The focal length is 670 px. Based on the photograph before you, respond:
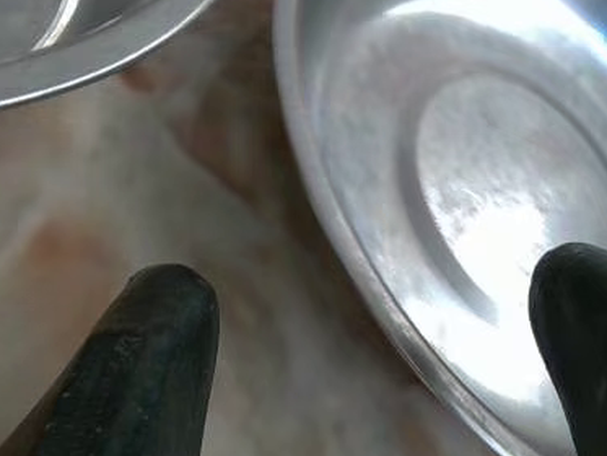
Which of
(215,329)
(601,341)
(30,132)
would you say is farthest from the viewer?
(30,132)

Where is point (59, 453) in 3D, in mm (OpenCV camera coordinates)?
(-23, 21, 61)

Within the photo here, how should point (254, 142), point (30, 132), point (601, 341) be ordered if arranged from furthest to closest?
point (254, 142) > point (30, 132) > point (601, 341)

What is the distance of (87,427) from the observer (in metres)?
0.063

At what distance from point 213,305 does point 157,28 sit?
2.25 inches

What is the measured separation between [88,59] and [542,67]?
162 millimetres

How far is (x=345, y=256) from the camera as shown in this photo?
0.131 metres

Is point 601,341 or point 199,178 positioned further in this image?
point 199,178

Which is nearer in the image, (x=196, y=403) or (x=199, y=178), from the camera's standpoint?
(x=196, y=403)

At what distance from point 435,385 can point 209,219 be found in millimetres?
61

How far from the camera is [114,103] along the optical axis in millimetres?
148

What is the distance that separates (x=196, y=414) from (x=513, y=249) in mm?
127

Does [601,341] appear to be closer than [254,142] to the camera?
Yes

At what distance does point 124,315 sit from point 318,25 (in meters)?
0.116

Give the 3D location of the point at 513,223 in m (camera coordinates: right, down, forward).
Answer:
(0.061, -0.001, 0.188)

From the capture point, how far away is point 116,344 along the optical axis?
0.072 m

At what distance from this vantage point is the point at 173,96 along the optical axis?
0.510 ft

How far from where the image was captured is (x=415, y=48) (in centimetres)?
19.7

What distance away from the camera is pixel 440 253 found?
17.2cm

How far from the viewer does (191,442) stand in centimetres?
8.0

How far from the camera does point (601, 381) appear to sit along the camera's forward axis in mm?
76

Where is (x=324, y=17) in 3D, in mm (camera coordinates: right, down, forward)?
(6, -55, 175)

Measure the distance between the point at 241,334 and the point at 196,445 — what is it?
5.6cm
